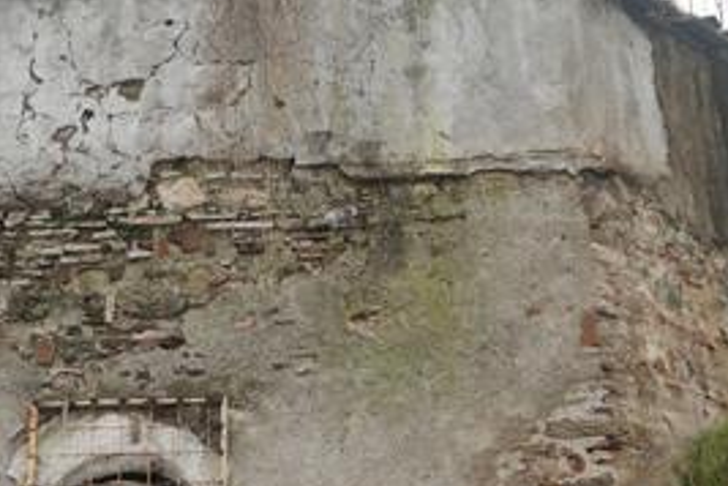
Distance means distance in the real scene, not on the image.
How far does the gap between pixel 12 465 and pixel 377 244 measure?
6.59 feet

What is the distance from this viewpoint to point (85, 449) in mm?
7821

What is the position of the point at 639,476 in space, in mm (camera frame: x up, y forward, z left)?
(-1049, 7828, -1233)

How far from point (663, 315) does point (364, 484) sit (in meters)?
1.78

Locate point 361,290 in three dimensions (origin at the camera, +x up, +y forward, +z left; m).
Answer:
(-0.23, 8.12, 0.01)

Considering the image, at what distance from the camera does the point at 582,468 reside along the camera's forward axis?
7745 mm

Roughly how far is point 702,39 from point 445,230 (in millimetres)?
2150

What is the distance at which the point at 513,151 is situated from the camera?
8.44 metres

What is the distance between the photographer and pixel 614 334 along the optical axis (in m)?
8.06

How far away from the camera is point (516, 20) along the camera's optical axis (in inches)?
345

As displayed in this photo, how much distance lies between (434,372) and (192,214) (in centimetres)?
143

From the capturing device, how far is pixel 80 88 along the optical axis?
864 cm

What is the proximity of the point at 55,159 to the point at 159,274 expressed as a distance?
85 cm

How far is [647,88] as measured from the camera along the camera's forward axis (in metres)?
9.02

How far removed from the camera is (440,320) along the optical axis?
26.4ft

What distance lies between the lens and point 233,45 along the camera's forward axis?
28.4 ft

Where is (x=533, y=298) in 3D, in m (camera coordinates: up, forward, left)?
(-0.26, 8.09, -0.78)

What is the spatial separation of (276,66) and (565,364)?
6.82ft
